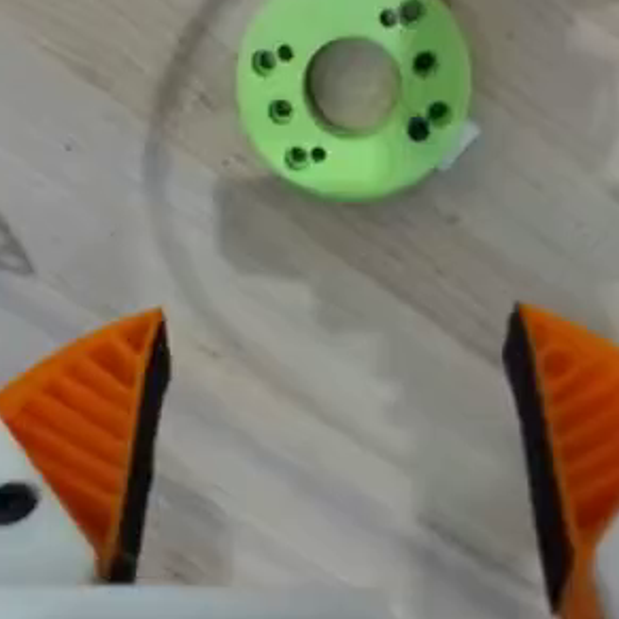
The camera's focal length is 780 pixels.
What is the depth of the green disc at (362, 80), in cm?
29.6
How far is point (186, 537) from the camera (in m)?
0.41
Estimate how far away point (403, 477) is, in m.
0.39
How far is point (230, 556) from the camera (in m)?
0.41
